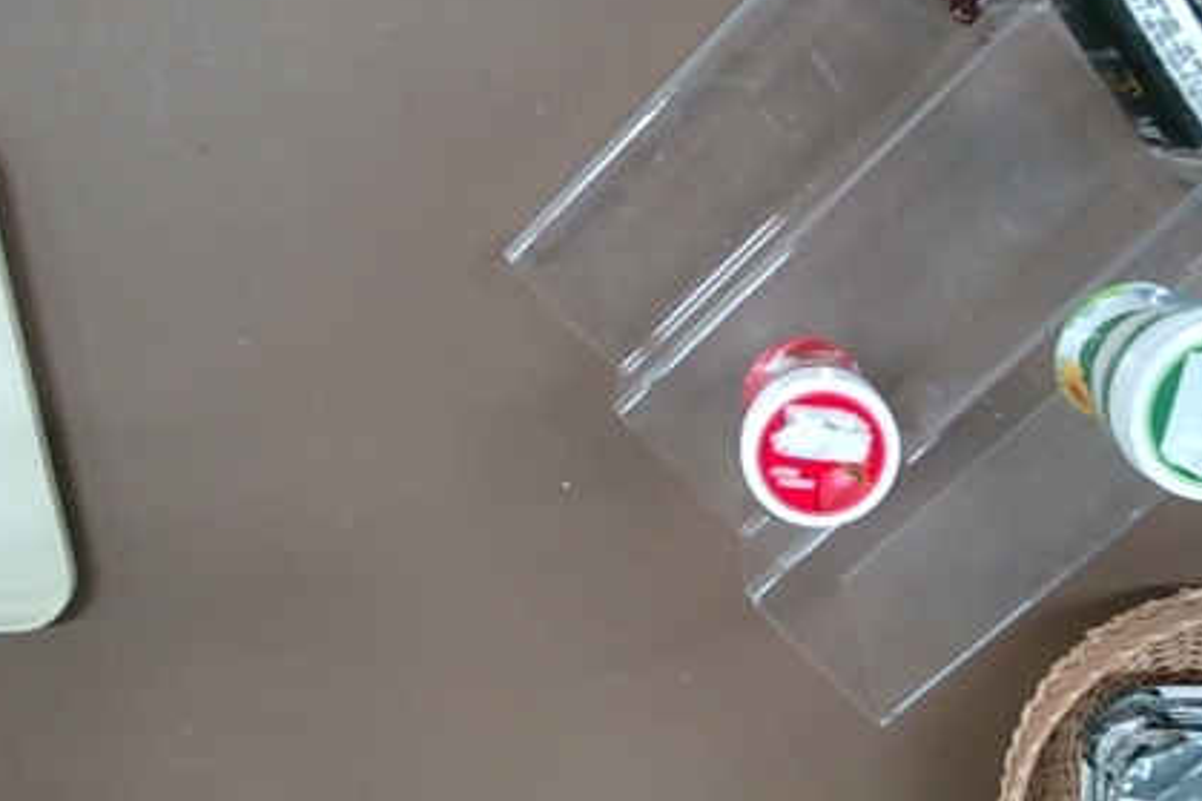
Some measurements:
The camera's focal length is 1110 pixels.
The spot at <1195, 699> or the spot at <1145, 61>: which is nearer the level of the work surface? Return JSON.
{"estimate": "spot at <1195, 699>"}
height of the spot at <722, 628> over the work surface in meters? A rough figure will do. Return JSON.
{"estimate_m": 0.00}
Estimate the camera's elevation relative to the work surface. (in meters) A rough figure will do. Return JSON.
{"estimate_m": 0.54}
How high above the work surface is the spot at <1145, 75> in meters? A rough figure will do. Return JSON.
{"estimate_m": 0.14}
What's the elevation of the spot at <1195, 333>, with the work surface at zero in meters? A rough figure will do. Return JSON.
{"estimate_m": 0.23}
